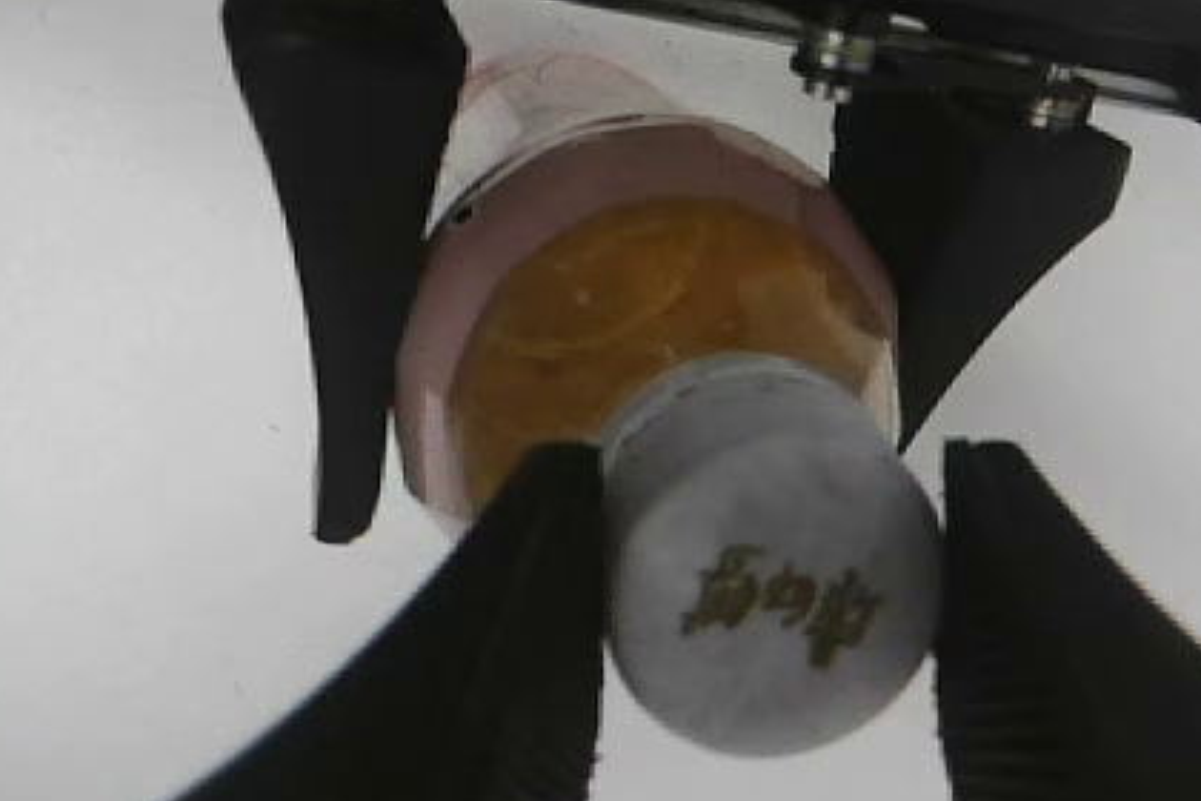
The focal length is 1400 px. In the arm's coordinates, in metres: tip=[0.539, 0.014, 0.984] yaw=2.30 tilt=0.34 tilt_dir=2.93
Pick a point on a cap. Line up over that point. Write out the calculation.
Cap: at (776, 599)
Going straight down, the gripper lands at: (776, 556)
Gap right in the picture ≈ -0.004 m
Gap up in the picture ≈ 0.001 m
Picture right, in the arm's axes = (cos(yaw), sin(yaw)) = (cos(2.30), sin(2.30)) = (-0.666, 0.746)
Picture up, in the arm's axes = (-sin(yaw), cos(yaw)) = (-0.746, -0.666)
Move = gap right · picture right + gap up · picture up = -0.004 · (-0.666, 0.746) + 0.001 · (-0.746, -0.666) = (0.002, -0.004) m
New position = tip + move = (0.539, 0.014) + (0.002, -0.004) = (0.541, 0.010) m
Length of the move = √(0.002² + (-0.004)²) = 0.004 m
Lined up to begin with (within 0.02 m)? 0.004 < 0.02, so yes
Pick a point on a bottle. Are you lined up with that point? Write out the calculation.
Bottle: at (619, 313)
Going straight down, the gripper lands at: (776, 556)
Gap right in the picture ≈ -0.008 m
Gap up in the picture ≈ 0.014 m
Picture right, in the arm's axes = (cos(yaw), sin(yaw)) = (cos(2.30), sin(2.30)) = (-0.666, 0.746)
Picture up, in the arm's axes = (-sin(yaw), cos(yaw)) = (-0.746, -0.666)
Move = gap right · picture right + gap up · picture up = -0.008 · (-0.666, 0.746) + 0.014 · (-0.746, -0.666) = (-0.005, -0.015) m
New position = tip + move = (0.539, 0.014) + (-0.005, -0.015) = (0.534, -0.001) m
Length of the move = √((-0.005)² + (-0.015)²) = 0.016 m
Lined up (within 0.02 m)? 0.016 < 0.02, so yes
